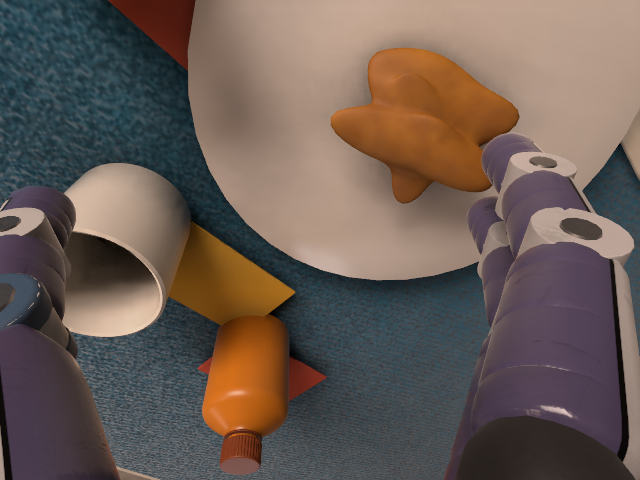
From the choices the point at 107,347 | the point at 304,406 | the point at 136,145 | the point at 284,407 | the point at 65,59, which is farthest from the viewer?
the point at 304,406

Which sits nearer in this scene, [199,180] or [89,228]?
[89,228]

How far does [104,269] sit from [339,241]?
0.664 feet

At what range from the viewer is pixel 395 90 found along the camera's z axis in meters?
0.23

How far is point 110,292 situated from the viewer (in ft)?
1.02

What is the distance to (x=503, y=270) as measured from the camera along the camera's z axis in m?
0.10

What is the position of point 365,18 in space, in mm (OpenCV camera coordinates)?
(27, -133, 228)

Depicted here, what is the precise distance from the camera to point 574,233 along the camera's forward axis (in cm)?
7.2

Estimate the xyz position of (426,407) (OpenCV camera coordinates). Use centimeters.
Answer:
(15.4, 24.2, 54.8)

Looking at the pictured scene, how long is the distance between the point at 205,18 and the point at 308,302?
275 mm

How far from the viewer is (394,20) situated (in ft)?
0.75

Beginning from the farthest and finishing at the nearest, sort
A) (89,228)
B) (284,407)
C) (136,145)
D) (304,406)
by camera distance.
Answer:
1. (304,406)
2. (284,407)
3. (136,145)
4. (89,228)

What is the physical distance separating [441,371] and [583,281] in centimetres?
48.2

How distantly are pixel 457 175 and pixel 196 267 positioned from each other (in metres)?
0.24

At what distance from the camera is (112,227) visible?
0.24 m

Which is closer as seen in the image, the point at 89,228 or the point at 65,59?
the point at 89,228

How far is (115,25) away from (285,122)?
0.12m

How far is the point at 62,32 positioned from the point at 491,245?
29.1 centimetres

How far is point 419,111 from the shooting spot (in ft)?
0.77

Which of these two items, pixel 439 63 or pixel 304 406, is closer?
pixel 439 63

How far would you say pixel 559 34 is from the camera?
0.24 metres

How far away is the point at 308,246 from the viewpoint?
1.092 feet

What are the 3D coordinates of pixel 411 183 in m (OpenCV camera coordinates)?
(0.065, -0.040, 0.268)
